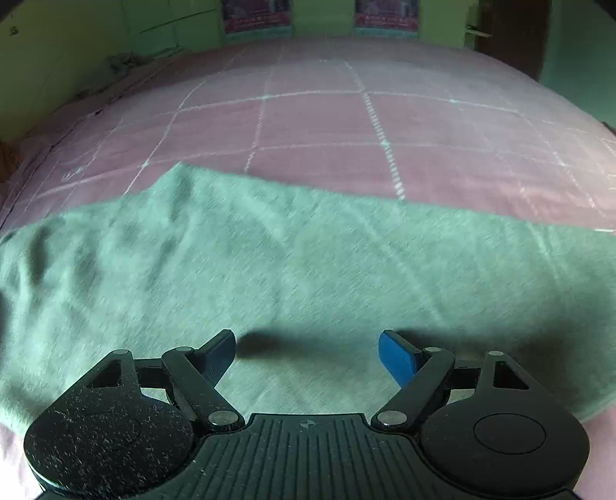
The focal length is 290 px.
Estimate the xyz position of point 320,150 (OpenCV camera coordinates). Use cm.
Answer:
(1.5, -13.0, 30.4)

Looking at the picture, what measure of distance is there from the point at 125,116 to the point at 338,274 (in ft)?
1.967

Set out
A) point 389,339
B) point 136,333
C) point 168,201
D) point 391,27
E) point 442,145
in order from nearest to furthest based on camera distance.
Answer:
point 389,339 → point 136,333 → point 168,201 → point 442,145 → point 391,27

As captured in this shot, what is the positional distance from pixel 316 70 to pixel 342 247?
49.3 cm

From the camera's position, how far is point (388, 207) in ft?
0.725

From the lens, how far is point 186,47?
127.8 centimetres

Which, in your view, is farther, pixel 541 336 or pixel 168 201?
pixel 168 201

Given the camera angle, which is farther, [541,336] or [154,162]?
[154,162]

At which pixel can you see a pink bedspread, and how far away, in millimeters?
(316, 127), 341 millimeters

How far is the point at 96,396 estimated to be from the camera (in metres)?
0.057

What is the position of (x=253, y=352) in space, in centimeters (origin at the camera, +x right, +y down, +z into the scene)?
(-3.1, 5.0, 16.1)

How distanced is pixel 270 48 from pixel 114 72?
634mm

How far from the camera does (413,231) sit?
20.6 cm

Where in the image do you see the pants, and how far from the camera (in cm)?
[269,262], 19.9 cm

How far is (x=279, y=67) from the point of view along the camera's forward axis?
1.774ft

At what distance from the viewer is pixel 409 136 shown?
31.8 centimetres

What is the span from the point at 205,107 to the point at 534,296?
20.59 inches

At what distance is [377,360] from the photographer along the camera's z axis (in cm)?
15.3

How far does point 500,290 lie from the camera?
17.1 cm
